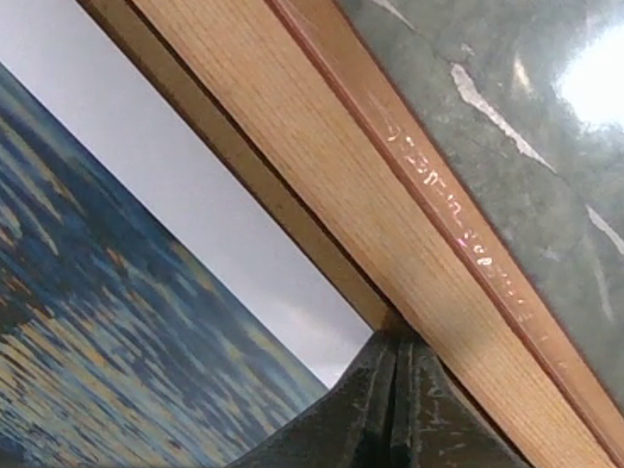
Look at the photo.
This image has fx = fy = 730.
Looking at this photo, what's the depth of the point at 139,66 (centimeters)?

Somewhere near 12.0 cm.

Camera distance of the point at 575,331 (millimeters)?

It's roughly 154 mm from the lens.

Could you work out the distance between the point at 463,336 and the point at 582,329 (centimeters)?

Close to 2.8 cm.

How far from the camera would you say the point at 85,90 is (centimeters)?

Its depth is about 12.2 cm.

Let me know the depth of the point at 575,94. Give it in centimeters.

Somewhere near 12.7 cm.

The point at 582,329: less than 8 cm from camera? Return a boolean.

False

